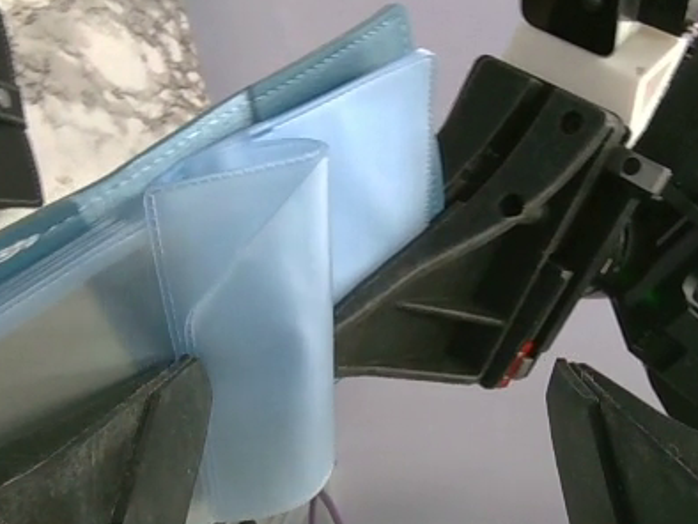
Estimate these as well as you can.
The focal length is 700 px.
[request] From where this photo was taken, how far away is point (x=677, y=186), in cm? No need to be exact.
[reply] 28 centimeters.
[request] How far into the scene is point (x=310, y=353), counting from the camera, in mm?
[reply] 152 millimeters.
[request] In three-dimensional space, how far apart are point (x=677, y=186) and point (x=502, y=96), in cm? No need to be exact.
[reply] 11 centimeters.
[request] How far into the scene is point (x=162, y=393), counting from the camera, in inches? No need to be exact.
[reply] 5 inches.
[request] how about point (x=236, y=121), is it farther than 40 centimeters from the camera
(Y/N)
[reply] N.
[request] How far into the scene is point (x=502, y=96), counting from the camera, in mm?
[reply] 228 millimeters.
